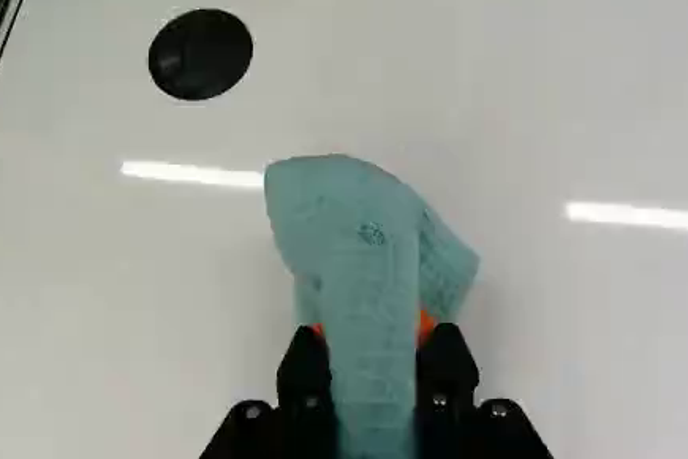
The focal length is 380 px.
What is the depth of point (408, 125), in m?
0.294
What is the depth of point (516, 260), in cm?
26.6
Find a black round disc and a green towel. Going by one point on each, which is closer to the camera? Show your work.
Black round disc: pixel (201, 53), depth ≈ 31.7 cm
Green towel: pixel (369, 254), depth ≈ 12.2 cm
Compare the depths: 12.2 < 31.7
Closer: green towel
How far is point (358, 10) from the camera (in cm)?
32.0
